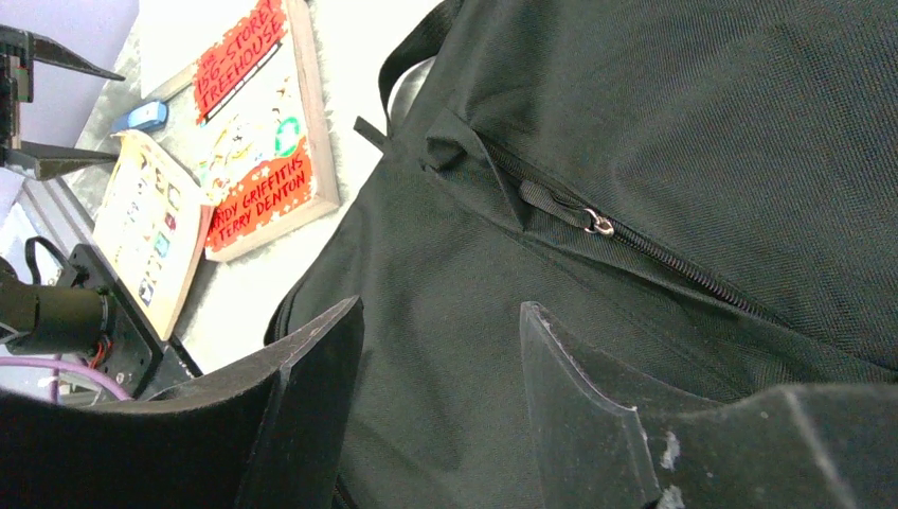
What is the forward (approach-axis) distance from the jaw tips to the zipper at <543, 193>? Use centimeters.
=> 9.2 cm.
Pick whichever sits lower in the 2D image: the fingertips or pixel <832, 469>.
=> Pixel <832, 469>.
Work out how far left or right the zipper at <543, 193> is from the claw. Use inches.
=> 1.9 in right.
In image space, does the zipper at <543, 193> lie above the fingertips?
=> Yes.
